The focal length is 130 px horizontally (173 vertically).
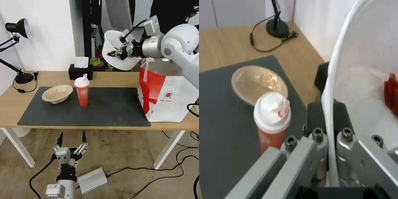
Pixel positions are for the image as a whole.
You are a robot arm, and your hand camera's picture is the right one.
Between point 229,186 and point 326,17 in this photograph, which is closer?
point 229,186

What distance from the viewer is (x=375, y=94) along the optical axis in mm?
183

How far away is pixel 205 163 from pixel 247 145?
0.119m

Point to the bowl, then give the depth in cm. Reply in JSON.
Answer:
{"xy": [389, 68], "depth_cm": 18.6}

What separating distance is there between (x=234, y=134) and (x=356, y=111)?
1.454 ft

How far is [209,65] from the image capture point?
2.073ft

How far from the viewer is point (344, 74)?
0.175 meters

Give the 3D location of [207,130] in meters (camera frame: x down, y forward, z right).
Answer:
(0.080, 0.483, -0.305)

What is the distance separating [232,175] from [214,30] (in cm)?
62.2

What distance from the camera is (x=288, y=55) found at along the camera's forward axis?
0.789 m

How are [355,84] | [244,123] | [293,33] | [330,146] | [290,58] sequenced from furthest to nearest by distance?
[293,33], [290,58], [244,123], [355,84], [330,146]

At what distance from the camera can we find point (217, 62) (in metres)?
0.652

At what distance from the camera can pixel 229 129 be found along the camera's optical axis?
1.629ft

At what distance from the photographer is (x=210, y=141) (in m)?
0.467

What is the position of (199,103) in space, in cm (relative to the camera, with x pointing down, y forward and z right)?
(1.1, 53.0, -36.3)

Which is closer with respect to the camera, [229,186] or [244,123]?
[229,186]

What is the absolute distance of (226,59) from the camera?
2.213 ft

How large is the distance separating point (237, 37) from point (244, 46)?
0.073 meters
